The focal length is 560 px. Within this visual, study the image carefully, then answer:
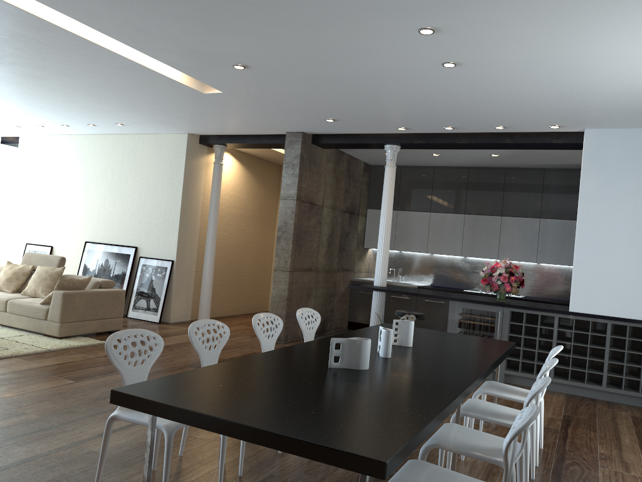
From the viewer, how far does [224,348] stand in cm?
714

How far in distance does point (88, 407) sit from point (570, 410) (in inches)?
178

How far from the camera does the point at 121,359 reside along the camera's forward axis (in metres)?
2.97

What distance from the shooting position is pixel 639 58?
4.11 metres

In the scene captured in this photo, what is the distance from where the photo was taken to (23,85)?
6646 mm

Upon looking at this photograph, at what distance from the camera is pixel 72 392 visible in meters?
4.64

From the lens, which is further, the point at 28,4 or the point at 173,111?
the point at 173,111

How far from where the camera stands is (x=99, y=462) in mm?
2876

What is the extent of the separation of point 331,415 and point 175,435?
2.06m

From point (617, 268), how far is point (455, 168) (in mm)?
3939

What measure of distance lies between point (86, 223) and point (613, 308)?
812cm

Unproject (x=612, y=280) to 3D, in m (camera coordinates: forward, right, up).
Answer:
(6.07, 3.18, -0.43)

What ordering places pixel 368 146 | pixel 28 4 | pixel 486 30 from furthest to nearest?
pixel 368 146 > pixel 28 4 > pixel 486 30

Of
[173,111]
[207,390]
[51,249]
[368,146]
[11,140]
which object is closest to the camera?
[207,390]

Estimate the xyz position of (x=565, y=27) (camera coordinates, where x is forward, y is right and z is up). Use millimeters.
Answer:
(3704, 1631, 1418)

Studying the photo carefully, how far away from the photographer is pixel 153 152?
29.6ft

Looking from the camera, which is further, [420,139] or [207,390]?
[420,139]

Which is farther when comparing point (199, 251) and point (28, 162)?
point (28, 162)

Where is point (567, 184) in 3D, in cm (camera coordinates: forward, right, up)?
(877, 389, 90)

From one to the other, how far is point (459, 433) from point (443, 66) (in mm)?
2976

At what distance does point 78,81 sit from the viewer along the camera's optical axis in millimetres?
6214

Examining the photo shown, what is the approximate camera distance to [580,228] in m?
6.23

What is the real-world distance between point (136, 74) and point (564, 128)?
472 centimetres
